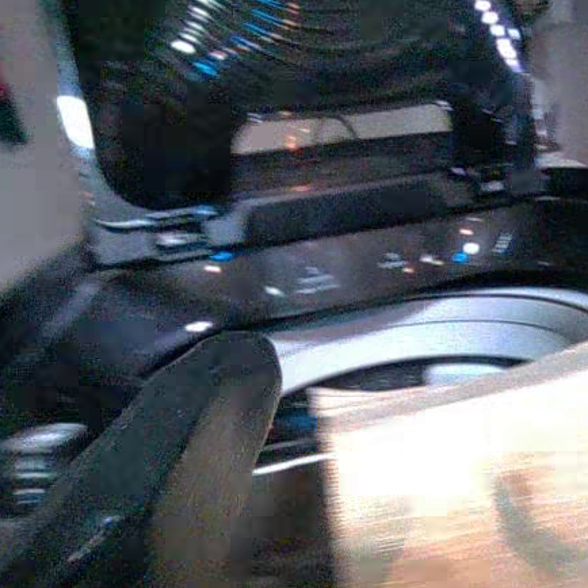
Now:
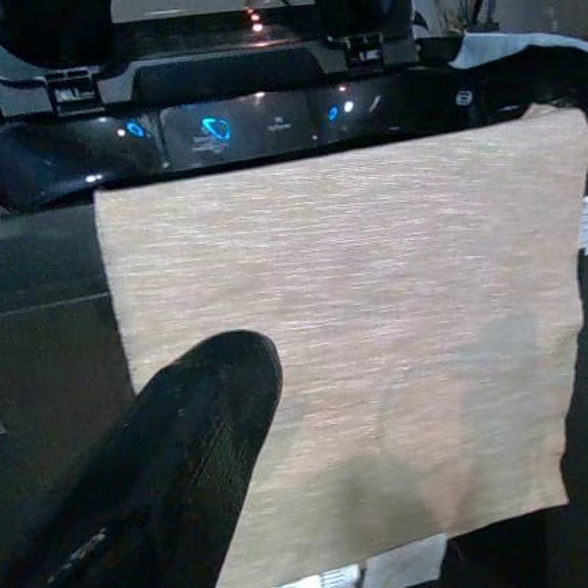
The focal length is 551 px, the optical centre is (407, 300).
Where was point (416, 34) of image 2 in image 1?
[537, 162]
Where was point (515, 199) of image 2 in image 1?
out of view
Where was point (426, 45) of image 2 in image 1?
[556, 175]
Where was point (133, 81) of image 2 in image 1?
[243, 222]
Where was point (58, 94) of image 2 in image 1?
[164, 237]
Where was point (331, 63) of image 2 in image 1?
[454, 195]
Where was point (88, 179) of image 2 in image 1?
[187, 330]
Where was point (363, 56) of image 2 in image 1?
[485, 187]
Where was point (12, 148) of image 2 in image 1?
[111, 303]
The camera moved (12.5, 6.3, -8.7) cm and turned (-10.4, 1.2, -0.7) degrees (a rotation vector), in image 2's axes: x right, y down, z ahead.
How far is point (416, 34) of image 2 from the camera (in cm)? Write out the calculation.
Match in image 1: (537, 162)
Lens distortion: small
Corrected for the turn = (537, 162) rotated by (10.4, -1.2, 0.7) degrees = (535, 52)
Disparity in x = 535 - 416 = 119 px
Pixels from centre = 535 - 407 = 128 px
Depth = (focal length * move right - pixels from centre * move ahead) / disparity = (551 * 12.5 - 128 * (-8.7)) / 119 = (6887.5 - (-1113.6)) / 119 = 8001.1 / 119 = 67.2 cm
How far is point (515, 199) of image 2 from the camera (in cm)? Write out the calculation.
Match in image 1: out of view, so can't triangulate
Estimated depth: about 33.8 cm
